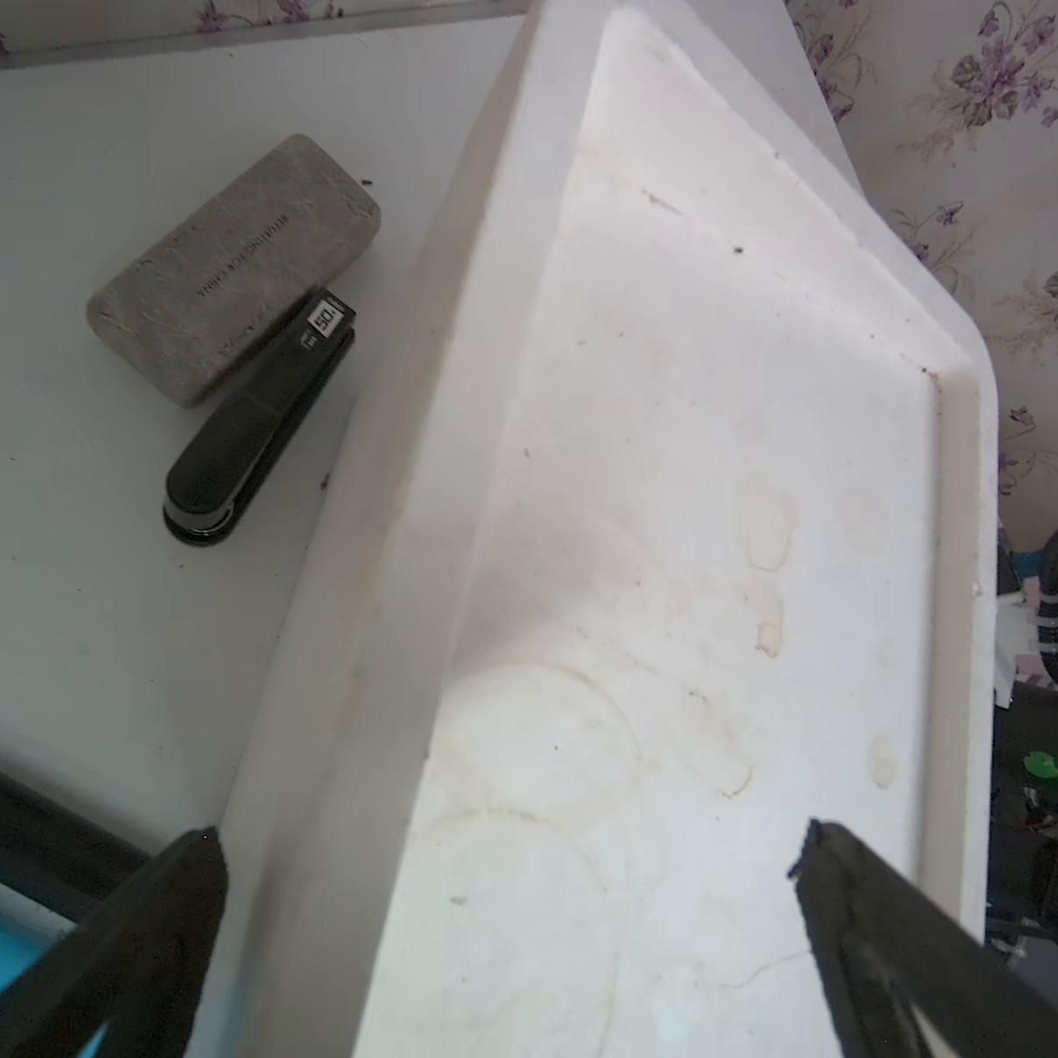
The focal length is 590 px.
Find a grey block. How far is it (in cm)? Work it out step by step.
Position in the image: (189, 310)
Edge pixels: (131, 363), (341, 169)
Size in the image = √((341 - 131)² + (363 - 169)²) = 286 px
Real size ≈ 16.0 cm
Distance from the camera = focal length × real size / size in the image = 590 × 16.0 / 286 = 33.0 cm
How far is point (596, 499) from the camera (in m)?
0.14
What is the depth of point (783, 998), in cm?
15.1
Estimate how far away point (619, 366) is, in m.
0.15
